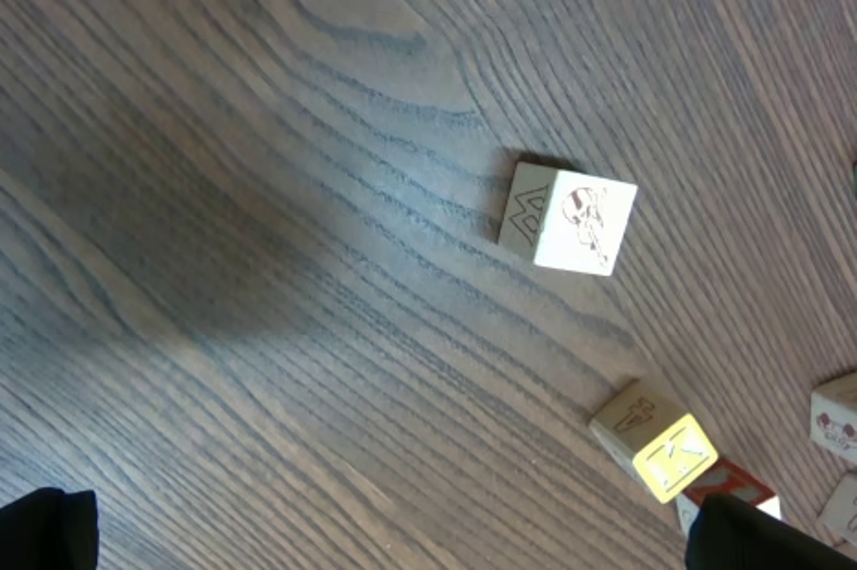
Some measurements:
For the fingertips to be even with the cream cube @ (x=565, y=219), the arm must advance 11.3 cm.
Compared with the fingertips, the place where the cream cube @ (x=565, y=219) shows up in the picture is higher.
